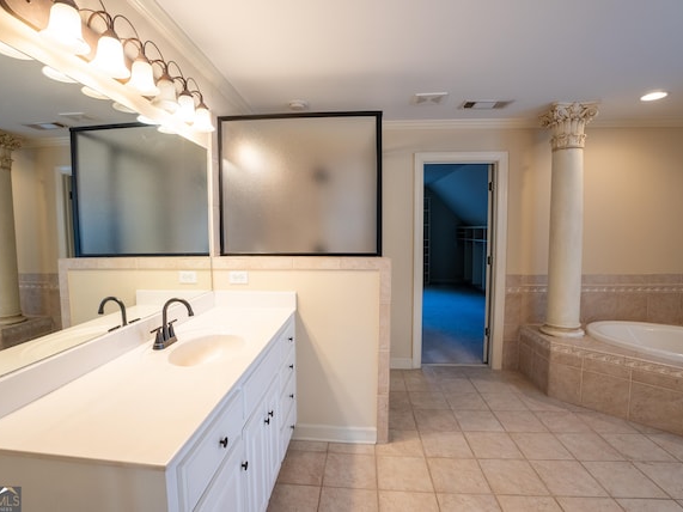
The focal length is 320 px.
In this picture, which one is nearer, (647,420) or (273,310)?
(273,310)

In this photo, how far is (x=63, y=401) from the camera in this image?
0.92 meters

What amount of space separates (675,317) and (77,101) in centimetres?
477

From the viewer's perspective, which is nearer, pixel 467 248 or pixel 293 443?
pixel 293 443

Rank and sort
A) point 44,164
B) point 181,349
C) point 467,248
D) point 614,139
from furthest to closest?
point 467,248 → point 614,139 → point 181,349 → point 44,164

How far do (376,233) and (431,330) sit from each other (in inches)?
108

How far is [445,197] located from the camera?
285 inches

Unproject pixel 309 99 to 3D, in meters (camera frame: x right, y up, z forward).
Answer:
(-0.25, 1.18, 2.42)

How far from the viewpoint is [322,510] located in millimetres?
1558

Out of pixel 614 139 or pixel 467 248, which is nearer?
pixel 614 139

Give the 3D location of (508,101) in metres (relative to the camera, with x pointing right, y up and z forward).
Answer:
(1.31, 1.21, 2.58)

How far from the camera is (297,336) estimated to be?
6.68ft

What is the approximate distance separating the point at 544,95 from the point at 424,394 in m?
2.52

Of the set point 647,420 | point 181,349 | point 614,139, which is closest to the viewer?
point 181,349

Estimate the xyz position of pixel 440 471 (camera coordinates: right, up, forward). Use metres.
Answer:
(0.55, -1.22, 1.83)

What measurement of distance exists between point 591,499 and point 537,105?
267 centimetres

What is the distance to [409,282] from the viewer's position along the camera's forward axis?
3.14 meters

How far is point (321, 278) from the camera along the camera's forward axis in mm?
1993

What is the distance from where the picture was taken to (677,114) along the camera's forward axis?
2.98 metres

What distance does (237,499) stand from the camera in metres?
1.09

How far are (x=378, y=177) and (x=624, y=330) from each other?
2.76m

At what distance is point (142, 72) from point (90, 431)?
128 centimetres

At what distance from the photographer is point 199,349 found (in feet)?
4.91
